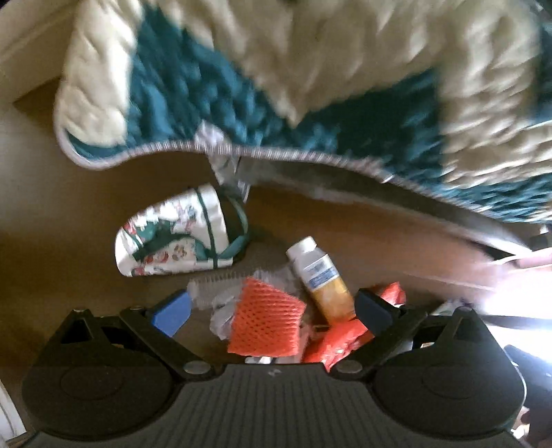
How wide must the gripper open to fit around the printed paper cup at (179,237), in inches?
About 4.6 in
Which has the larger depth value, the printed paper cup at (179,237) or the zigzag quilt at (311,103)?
The printed paper cup
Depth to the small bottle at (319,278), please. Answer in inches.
About 13.5 in
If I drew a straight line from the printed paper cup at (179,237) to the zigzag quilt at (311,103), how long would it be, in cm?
About 31.2 cm
